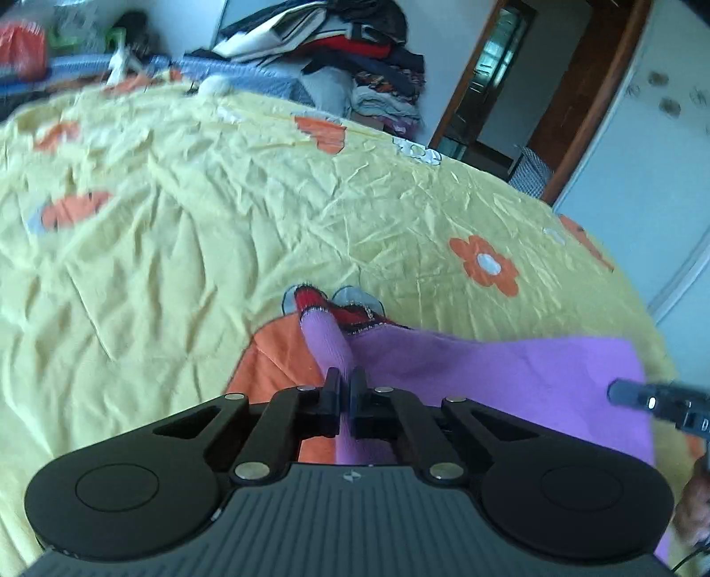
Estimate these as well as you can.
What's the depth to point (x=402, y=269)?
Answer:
Approximately 0.298 m.
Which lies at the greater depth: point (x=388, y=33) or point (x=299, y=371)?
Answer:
Point (x=388, y=33).
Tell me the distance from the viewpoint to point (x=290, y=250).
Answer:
Approximately 0.271 m.
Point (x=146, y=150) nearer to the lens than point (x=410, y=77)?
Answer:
Yes.
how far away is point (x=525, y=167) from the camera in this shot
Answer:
Approximately 1.651 m.
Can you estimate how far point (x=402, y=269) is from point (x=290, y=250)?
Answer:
Approximately 0.102 m.
